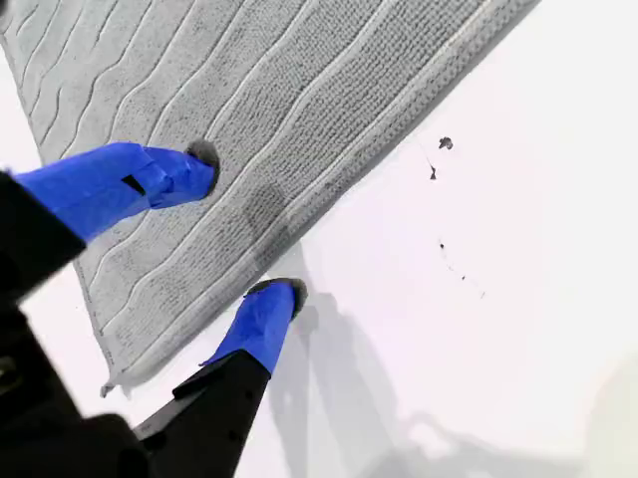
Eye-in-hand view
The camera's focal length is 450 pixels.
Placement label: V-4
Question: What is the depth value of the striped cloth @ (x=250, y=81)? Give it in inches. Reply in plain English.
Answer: The depth of the striped cloth @ (x=250, y=81) is 5.9 inches.

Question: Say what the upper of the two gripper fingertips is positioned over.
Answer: the grey cloth

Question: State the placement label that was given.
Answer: The placement label is V-4.

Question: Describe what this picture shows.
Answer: A black gripper with blue-wrapped fingers reaches over a grey cloth with wavy lines, lying on a white surface with a few small dark marks.

